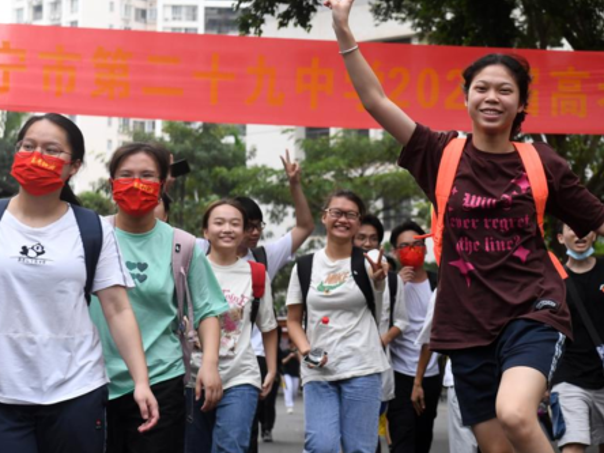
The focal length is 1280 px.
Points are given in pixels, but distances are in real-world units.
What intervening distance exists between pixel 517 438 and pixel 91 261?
1693 mm

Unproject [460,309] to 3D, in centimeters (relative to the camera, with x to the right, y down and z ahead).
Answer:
(61, 32, 493)

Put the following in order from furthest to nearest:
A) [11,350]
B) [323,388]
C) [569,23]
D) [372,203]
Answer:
[372,203] > [569,23] > [323,388] > [11,350]

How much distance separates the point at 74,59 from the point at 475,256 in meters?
6.48

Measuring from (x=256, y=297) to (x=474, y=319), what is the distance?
2966 millimetres

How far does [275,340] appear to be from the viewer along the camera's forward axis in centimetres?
800

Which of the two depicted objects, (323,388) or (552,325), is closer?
(552,325)

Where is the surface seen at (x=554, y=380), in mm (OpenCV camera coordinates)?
(1657, 1009, 8385)

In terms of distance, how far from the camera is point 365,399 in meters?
7.71

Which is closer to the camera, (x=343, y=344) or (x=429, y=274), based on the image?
(x=343, y=344)

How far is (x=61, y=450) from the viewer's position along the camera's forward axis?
15.1ft

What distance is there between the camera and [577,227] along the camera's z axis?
519 centimetres

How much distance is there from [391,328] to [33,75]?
3.79 metres

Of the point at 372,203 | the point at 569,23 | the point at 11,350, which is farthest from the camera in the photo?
the point at 372,203

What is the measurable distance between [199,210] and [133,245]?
34.8 meters

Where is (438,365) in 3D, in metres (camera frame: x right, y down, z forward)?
(1.04, 1.06, 9.75)

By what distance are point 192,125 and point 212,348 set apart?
125 ft

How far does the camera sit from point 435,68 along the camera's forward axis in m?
11.0

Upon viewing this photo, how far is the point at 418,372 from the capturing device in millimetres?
9213

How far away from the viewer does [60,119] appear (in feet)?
16.4

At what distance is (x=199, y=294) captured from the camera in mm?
5905

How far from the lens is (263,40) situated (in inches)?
430

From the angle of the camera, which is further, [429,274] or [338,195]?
[429,274]
